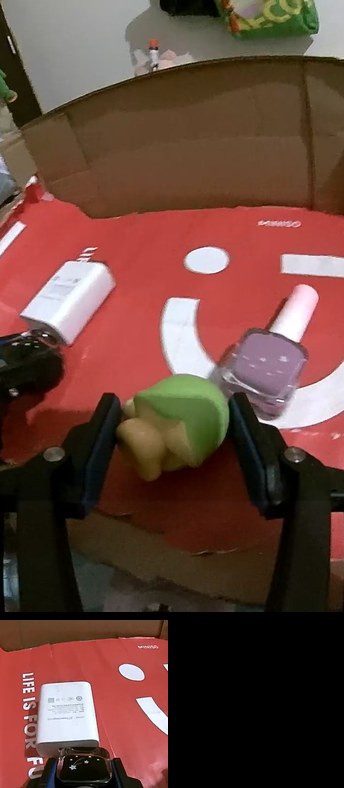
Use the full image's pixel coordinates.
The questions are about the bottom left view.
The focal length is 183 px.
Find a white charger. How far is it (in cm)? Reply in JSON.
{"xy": [66, 717], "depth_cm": 13.1}
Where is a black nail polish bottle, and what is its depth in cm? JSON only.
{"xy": [84, 773], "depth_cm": 10.3}
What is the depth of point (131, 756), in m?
0.140
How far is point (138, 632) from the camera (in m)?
0.246
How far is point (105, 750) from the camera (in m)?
0.121
